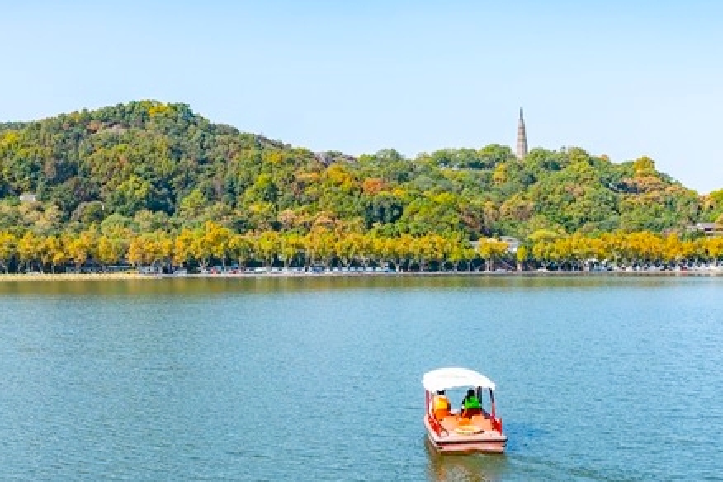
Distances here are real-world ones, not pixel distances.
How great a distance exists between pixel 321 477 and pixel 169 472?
158 inches

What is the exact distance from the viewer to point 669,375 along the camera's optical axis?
42.9 meters

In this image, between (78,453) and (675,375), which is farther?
(675,375)

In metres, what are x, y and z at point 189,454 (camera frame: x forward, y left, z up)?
(29.16, 4.74, -5.87)

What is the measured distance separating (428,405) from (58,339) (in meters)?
32.0

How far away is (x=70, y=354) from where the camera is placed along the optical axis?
5086 centimetres

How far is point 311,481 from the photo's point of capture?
2611 cm

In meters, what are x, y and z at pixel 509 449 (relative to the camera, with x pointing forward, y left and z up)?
(28.98, -4.01, -5.67)

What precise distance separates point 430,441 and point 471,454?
197 cm

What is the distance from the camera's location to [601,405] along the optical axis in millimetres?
35890

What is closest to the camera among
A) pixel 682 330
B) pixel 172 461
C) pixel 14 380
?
pixel 172 461

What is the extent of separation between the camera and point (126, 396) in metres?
38.4

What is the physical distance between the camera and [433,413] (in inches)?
1163

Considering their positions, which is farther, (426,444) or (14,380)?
(14,380)

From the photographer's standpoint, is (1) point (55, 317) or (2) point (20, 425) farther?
(1) point (55, 317)

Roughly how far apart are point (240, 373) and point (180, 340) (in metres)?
13.7

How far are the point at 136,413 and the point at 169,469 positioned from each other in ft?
26.1

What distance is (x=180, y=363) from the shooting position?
155 ft

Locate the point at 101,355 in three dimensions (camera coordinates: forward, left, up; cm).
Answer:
(5026, 1234, -545)

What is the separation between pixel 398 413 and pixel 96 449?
9848 millimetres

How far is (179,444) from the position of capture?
30.4 m

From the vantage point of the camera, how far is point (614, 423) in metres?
32.7

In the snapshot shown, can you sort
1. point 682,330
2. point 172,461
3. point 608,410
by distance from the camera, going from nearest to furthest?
point 172,461
point 608,410
point 682,330
